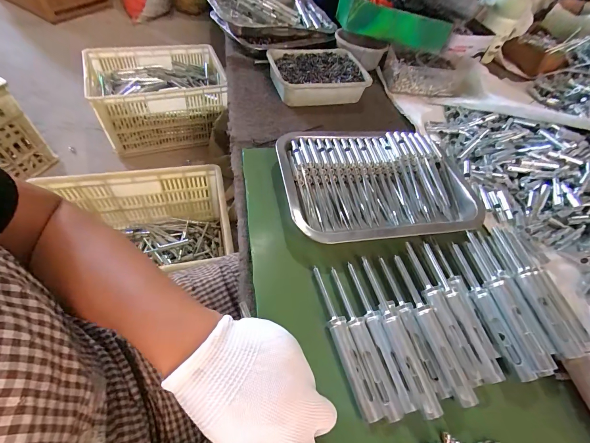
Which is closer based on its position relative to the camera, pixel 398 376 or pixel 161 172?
pixel 398 376

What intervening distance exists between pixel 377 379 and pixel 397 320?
56mm

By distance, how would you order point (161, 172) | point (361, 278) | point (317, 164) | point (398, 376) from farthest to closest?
1. point (161, 172)
2. point (317, 164)
3. point (361, 278)
4. point (398, 376)

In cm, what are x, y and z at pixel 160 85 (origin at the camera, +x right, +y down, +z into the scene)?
(-50.0, -50.6, 106.2)

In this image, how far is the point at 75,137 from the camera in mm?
1086

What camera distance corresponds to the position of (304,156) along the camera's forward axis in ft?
1.266

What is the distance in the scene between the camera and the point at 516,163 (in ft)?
1.457

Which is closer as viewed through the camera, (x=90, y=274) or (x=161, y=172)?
(x=90, y=274)

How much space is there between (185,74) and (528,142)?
1134mm

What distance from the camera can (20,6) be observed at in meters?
1.540

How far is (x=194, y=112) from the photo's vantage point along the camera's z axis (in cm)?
107.7

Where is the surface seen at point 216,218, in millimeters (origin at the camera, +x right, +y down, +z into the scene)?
(-269, -9, 978)

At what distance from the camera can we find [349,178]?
1.352 ft

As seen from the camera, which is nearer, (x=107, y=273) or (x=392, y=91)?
(x=107, y=273)

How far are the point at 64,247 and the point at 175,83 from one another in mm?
1063

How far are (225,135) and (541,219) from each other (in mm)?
1060

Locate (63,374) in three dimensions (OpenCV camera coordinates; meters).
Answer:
(-0.155, 0.102, 0.191)

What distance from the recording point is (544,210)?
1.358ft

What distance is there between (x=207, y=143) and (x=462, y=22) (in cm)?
95.3

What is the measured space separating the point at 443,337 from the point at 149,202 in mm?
842

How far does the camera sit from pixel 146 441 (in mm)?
314

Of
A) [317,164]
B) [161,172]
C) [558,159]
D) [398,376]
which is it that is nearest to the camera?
[398,376]

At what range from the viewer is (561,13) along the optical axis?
76.9 centimetres
